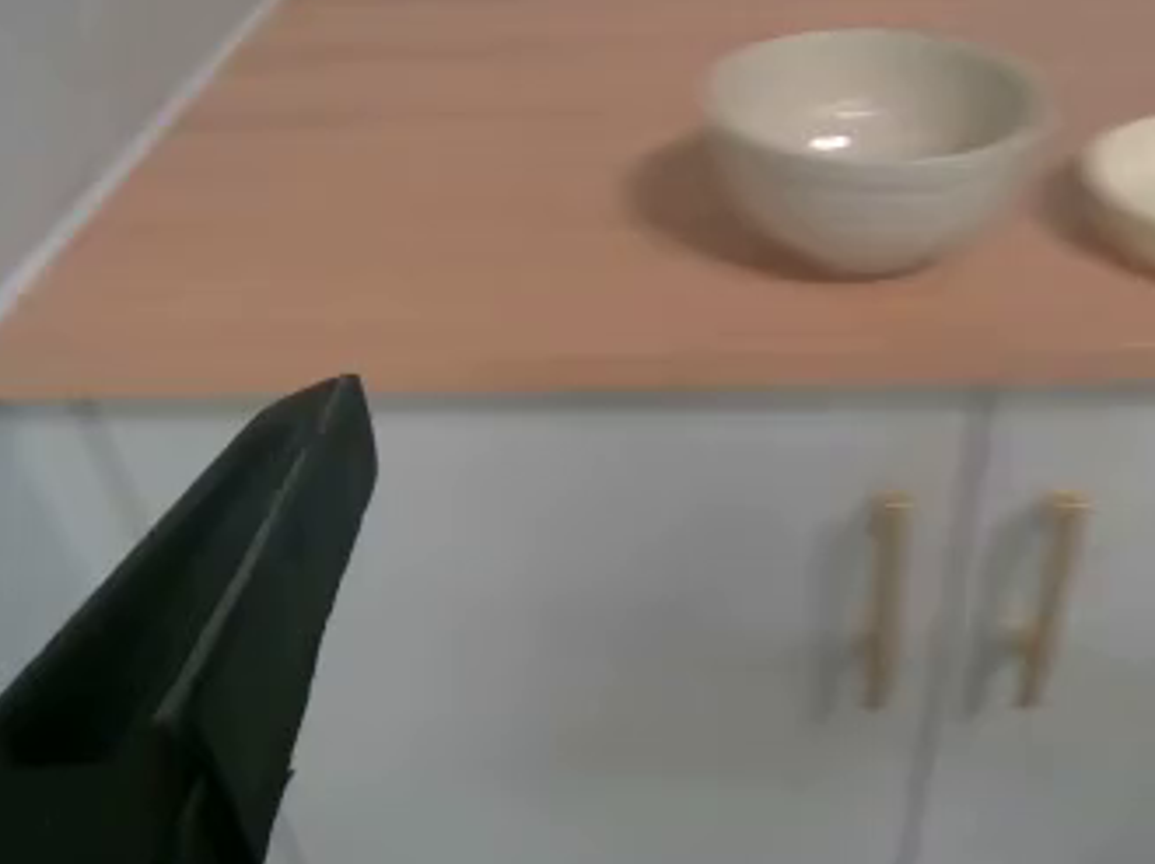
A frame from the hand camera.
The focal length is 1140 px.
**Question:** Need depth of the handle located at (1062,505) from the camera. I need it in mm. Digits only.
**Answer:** 510

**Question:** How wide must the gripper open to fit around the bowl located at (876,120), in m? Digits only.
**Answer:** 0.123

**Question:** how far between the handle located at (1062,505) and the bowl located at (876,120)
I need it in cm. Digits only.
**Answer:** 20.0

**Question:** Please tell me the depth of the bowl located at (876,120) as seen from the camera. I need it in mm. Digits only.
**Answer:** 539

